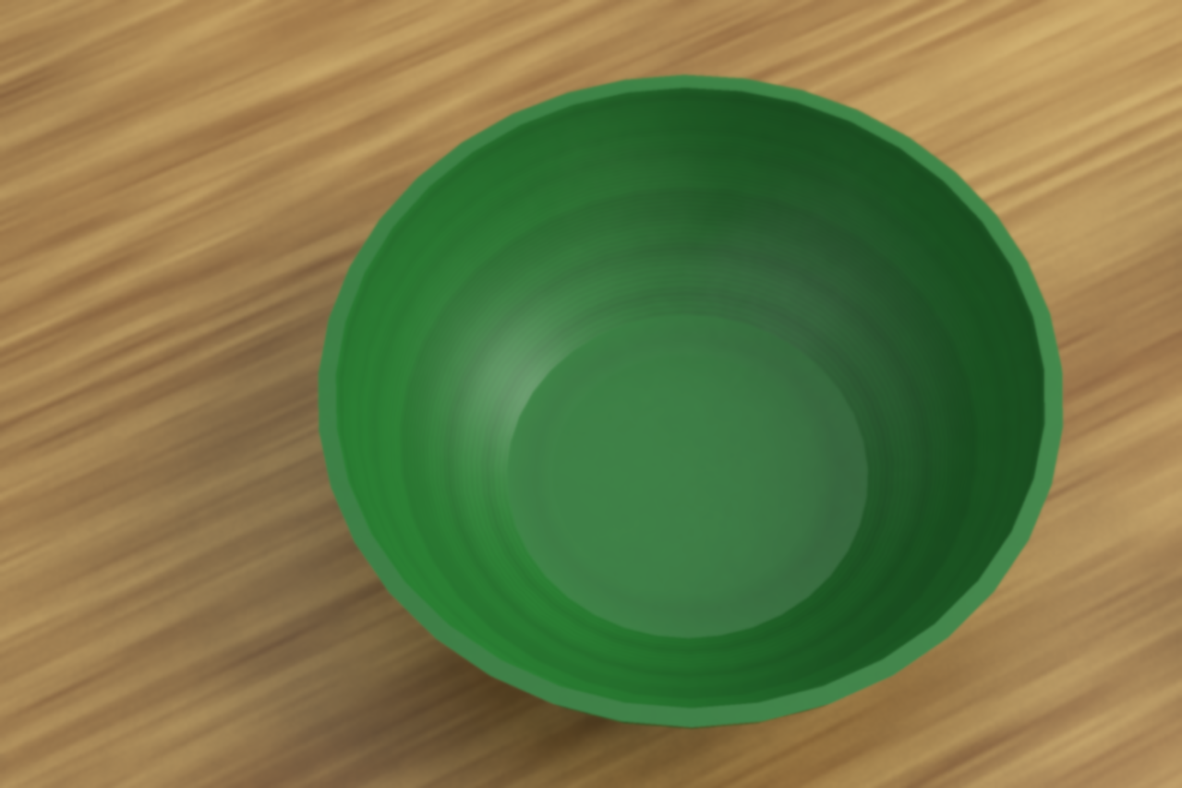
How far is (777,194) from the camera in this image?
376 mm

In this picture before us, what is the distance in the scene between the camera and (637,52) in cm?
42.2

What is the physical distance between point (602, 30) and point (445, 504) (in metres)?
0.121

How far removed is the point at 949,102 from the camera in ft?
1.354

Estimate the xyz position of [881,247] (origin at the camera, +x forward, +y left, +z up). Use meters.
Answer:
(0.370, -0.053, 0.027)

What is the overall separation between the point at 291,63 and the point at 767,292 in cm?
11.6

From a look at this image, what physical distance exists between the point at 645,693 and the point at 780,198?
10.0 centimetres

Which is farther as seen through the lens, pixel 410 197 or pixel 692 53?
pixel 692 53

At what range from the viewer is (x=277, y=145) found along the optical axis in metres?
0.414

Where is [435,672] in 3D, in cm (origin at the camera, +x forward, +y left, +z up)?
(35.7, 2.7, -4.9)

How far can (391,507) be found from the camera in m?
0.344

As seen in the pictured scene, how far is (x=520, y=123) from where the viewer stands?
0.363m

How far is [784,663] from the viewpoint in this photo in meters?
0.340

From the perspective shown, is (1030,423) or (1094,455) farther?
(1094,455)

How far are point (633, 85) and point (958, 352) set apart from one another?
2.99 inches

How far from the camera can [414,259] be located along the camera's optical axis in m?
0.361

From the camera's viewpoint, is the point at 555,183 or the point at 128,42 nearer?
the point at 555,183
